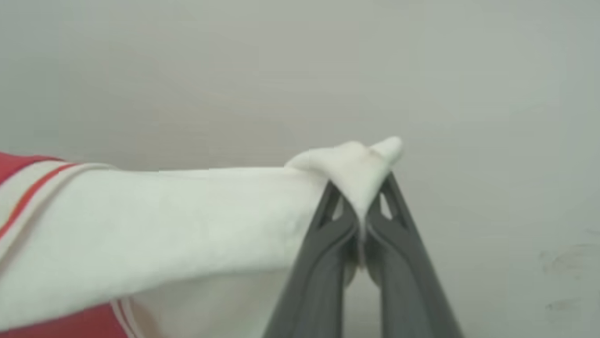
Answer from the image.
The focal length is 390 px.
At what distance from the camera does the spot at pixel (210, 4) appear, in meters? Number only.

0.456

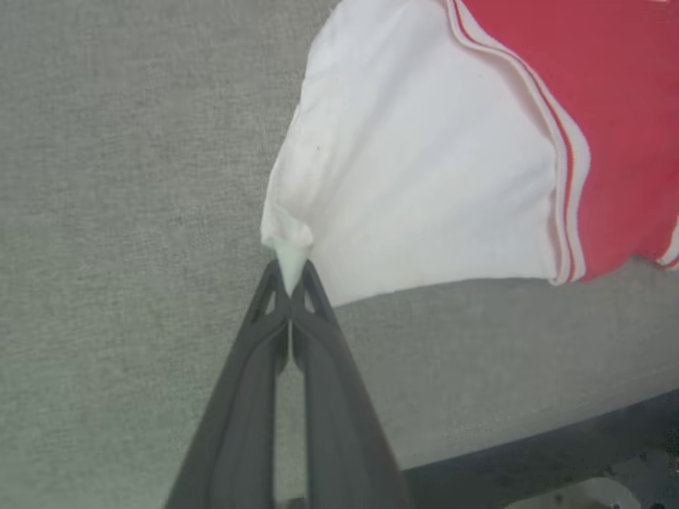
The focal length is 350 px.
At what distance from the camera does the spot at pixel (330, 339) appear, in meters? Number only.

0.073

